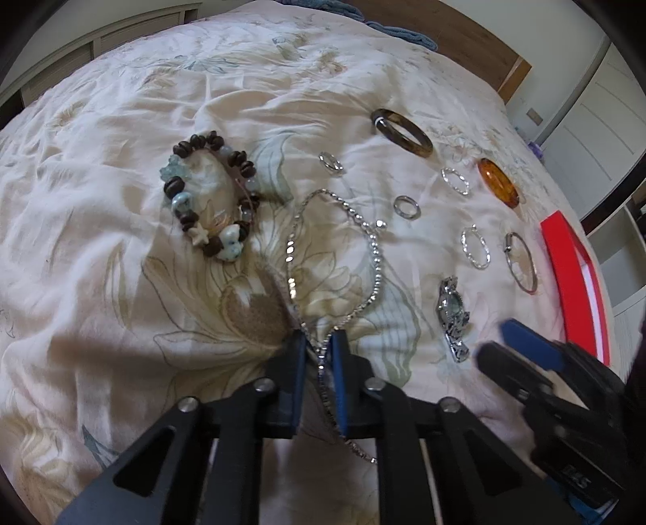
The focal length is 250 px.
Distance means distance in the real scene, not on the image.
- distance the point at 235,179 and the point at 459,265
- 0.160 m.
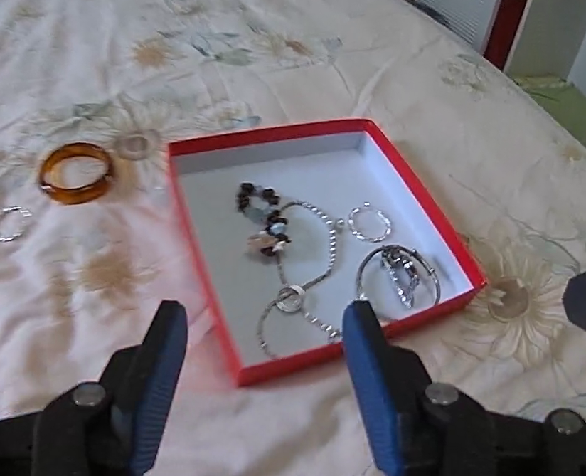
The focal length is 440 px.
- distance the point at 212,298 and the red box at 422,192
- 0.208 m.
